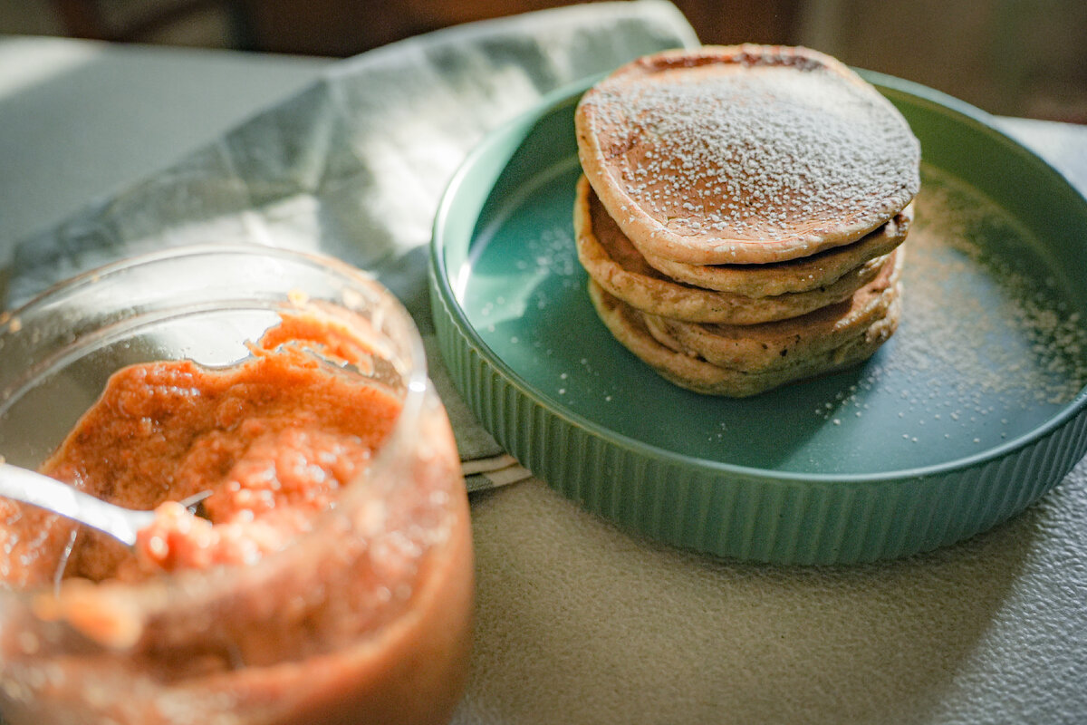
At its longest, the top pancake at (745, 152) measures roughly 9.8 cm.
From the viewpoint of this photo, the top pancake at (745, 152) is 38.5 cm away.
